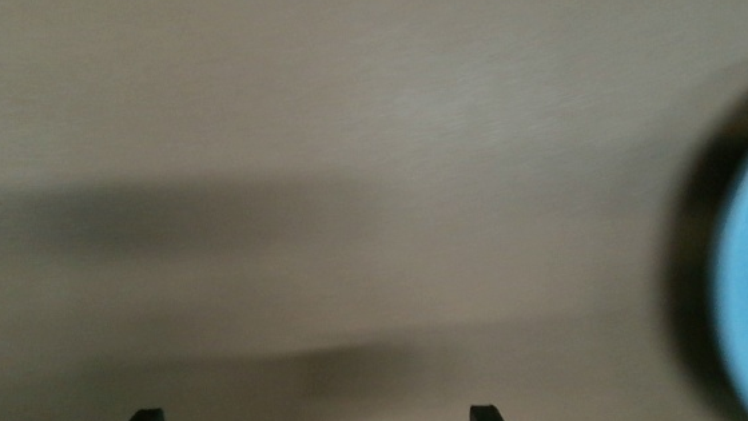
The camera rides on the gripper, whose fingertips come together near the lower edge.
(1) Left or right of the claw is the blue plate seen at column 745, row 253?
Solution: I'd say right.
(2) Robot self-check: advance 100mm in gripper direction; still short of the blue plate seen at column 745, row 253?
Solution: No
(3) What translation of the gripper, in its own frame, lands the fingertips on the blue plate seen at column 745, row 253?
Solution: Shift 184mm right, 40mm up and 65mm forward.
